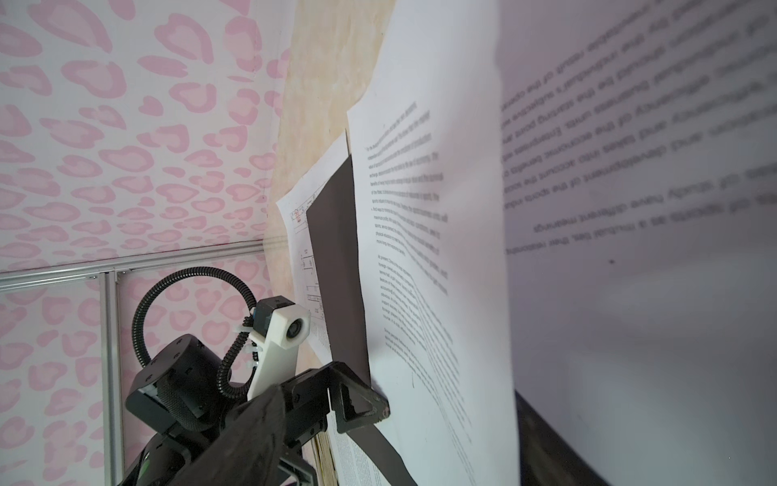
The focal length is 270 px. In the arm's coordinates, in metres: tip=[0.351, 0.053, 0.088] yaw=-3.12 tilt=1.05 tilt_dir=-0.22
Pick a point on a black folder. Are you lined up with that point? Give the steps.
Black folder: pixel (336, 252)
Where the gripper would land if lowered vertically: (513, 334)
Gap right in the picture ≈ -0.228 m
Gap up in the picture ≈ -0.020 m (measured in the arm's xy plane; from this camera angle, the point appears above the landing spot)
Picture right, in the arm's axes = (cos(yaw), sin(yaw)) = (cos(-3.12), sin(-3.12)) = (-1.000, -0.022)
Picture up, in the arm's axes = (-sin(yaw), cos(yaw)) = (0.022, -1.000)
Move = gap right × picture right + gap up × picture up = -0.228 × (-1.000, -0.022) + (-0.020) × (0.022, -1.000) = (0.228, 0.025) m
Goal = tip + move = (0.351, 0.053) + (0.228, 0.025) = (0.579, 0.078) m
Distance to move = √(0.228² + 0.025²) = 0.229 m
Lined up (within 0.02 m)? 0.229 ≥ 0.02, so no
